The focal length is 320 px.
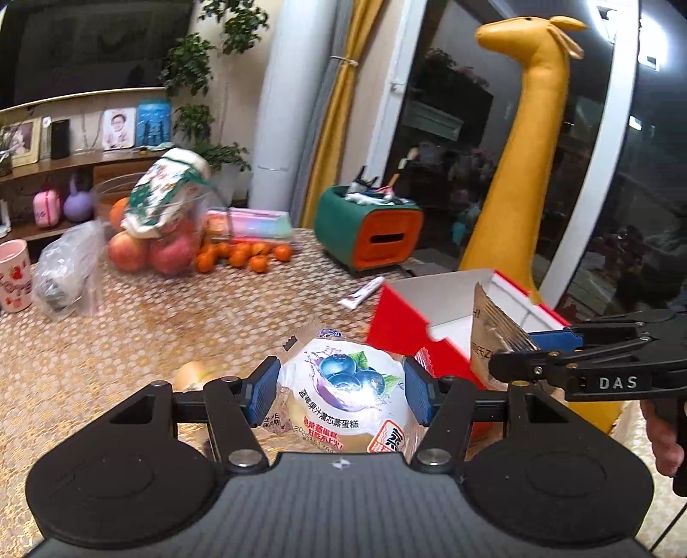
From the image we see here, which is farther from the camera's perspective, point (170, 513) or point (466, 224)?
point (466, 224)

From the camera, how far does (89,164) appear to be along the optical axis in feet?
3.669

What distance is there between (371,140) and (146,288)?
149.6 cm

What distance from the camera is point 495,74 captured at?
74.97 inches

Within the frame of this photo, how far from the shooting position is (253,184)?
176.1cm

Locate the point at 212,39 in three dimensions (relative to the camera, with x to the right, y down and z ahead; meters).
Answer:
(-0.697, -1.341, 1.267)

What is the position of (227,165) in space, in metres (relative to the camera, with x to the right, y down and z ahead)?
(-0.609, -0.650, 1.586)

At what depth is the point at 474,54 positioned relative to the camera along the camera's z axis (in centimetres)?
173.3

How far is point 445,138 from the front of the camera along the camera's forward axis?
2.013 m

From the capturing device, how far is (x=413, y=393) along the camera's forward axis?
0.118m

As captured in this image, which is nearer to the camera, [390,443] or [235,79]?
[390,443]

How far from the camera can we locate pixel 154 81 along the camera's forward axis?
1.275 m

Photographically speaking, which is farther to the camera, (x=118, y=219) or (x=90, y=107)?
(x=90, y=107)

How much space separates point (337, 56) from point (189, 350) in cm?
160.9

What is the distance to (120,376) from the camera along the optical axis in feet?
1.038

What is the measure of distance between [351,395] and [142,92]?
78.11 inches

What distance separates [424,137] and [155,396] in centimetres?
216.7

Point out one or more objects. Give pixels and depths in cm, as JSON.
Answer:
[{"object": "blueberry cake packet", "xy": [344, 399], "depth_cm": 12.7}]
